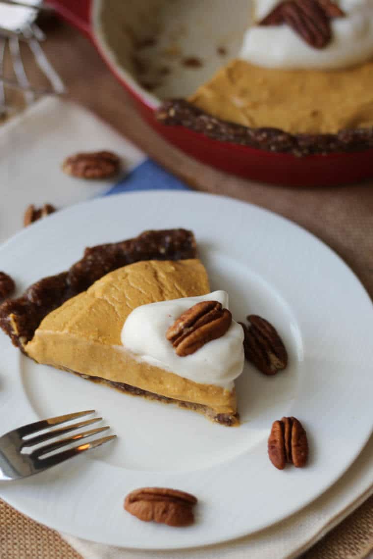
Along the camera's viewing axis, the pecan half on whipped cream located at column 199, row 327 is 443 millimeters out.
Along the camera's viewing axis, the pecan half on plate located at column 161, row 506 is 420 millimeters out.
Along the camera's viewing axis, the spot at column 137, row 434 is 457 millimeters out.
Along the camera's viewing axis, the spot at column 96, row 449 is 450 millimeters out.
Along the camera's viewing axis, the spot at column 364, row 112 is 571 millimeters out.
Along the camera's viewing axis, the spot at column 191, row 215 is 548 millimeters out.
